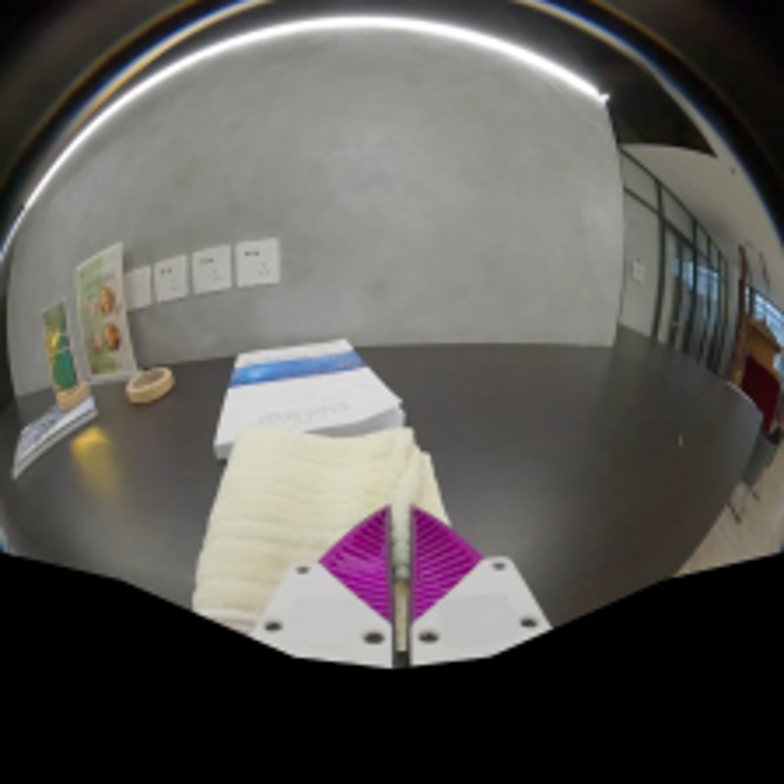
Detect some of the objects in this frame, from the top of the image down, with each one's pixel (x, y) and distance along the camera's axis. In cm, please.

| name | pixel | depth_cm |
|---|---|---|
| white wall socket | [257, 264] | 51.3 |
| white wall socket | [211, 267] | 49.2 |
| white wall socket | [169, 278] | 47.4 |
| white booklet | [316, 386] | 40.6 |
| tape roll | [145, 386] | 38.7 |

